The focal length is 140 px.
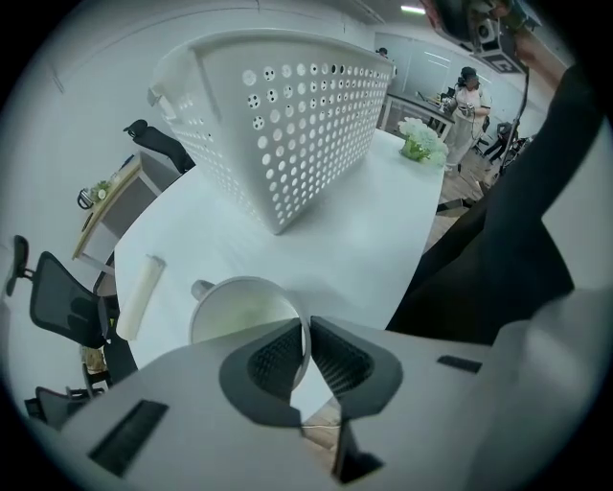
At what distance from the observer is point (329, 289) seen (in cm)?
17.9

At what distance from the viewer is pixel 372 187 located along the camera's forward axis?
0.253m

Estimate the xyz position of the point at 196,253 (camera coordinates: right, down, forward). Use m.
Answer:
(-0.186, 0.012, 0.212)

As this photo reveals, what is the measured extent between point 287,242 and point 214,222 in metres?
0.149

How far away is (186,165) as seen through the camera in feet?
3.584

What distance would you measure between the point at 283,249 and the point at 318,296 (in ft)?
0.267

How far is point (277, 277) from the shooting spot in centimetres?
19.0

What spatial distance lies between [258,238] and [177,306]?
0.563ft

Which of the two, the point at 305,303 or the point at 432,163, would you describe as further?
the point at 432,163

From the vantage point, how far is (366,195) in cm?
24.5

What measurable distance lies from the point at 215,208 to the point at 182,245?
9.5cm

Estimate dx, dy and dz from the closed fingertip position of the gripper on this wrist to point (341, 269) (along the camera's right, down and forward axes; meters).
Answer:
(0.039, -0.022, 0.079)

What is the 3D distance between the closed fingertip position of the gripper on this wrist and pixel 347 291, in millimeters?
80

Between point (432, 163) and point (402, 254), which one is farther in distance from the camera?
point (432, 163)

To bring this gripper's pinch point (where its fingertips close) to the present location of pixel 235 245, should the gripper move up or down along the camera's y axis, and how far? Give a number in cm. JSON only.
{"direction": "up", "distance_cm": 5.4}

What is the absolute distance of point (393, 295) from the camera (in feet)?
0.551

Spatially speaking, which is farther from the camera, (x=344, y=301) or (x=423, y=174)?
(x=423, y=174)

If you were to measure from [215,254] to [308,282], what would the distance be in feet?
0.503

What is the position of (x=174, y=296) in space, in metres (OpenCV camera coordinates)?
(-0.213, 0.082, 0.180)

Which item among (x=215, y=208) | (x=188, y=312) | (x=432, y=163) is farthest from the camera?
(x=432, y=163)

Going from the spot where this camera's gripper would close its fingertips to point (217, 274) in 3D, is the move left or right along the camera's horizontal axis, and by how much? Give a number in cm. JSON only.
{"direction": "left", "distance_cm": 14.0}

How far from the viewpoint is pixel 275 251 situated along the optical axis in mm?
207

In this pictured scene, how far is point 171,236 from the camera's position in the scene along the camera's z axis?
0.232 metres

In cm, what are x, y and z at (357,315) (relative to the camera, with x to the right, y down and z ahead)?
(6.3, 8.4, 16.2)

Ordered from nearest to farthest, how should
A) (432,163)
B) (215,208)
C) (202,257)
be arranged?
(202,257)
(215,208)
(432,163)

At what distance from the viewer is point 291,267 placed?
0.195m

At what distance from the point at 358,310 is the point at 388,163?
1.083ft
